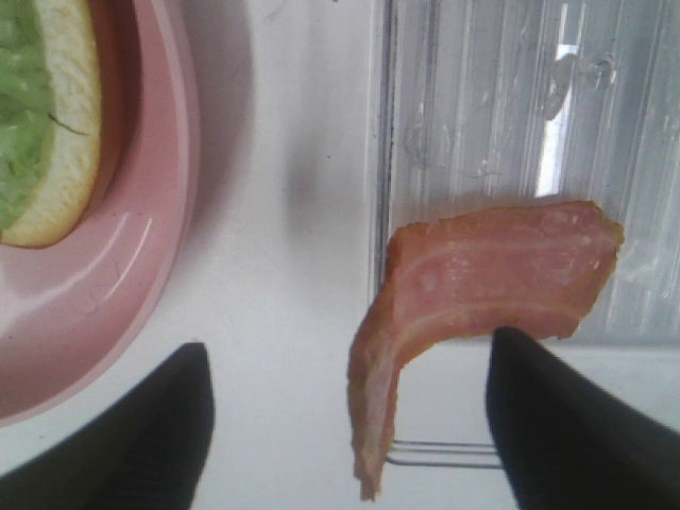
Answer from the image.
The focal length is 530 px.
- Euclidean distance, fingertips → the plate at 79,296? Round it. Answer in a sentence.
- Distance from the claw tips to the plate at 79,296 is estimated at 11 cm.
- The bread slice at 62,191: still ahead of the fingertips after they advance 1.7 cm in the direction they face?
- yes
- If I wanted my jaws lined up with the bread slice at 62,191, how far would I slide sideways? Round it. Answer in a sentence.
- The lateral move that lines the hand up with the bread slice at 62,191 is 8 cm to the left.
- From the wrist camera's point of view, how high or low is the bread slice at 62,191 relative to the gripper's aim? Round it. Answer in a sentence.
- Viewed through the wrist-mounted camera, the bread slice at 62,191 is displaced vertically from the gripper's boresight by 3 cm up.
